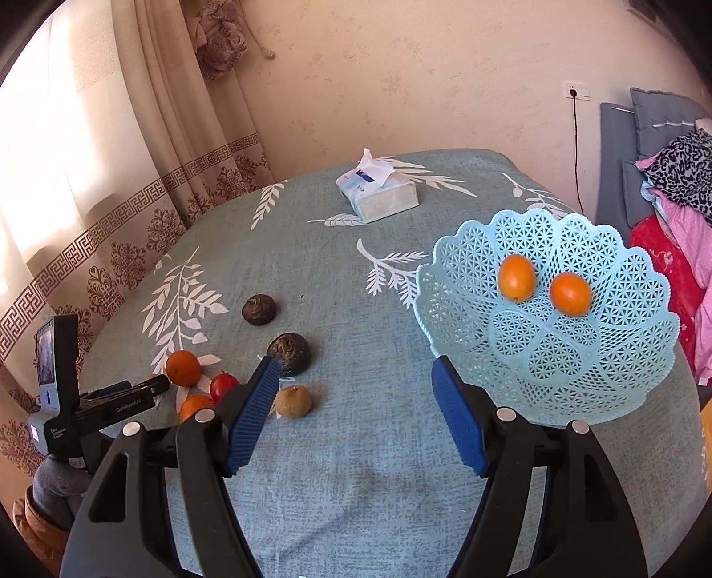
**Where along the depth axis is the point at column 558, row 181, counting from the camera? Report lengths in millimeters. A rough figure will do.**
1004 mm

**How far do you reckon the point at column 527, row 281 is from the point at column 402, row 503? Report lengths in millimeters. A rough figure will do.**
190 mm

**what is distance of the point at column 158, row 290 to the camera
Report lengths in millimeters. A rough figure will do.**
409 mm

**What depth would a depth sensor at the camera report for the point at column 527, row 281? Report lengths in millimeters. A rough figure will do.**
194 mm

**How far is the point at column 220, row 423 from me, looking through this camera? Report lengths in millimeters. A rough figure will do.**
71 mm

